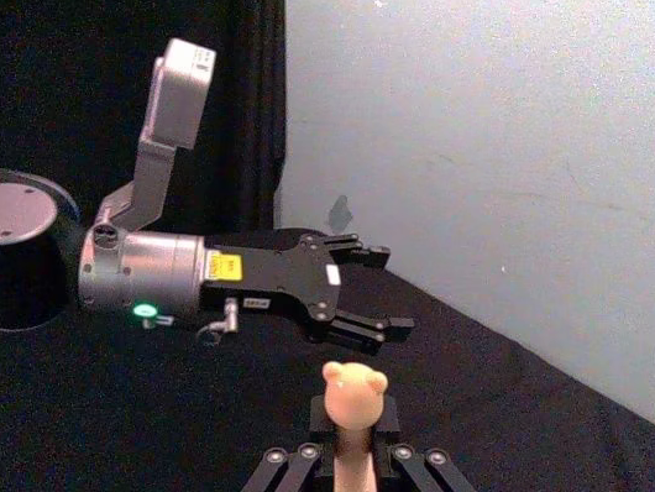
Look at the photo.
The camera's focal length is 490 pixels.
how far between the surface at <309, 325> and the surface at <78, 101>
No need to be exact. 69 centimeters
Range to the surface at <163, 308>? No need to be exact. 32 centimeters
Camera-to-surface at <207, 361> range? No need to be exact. 48 centimeters
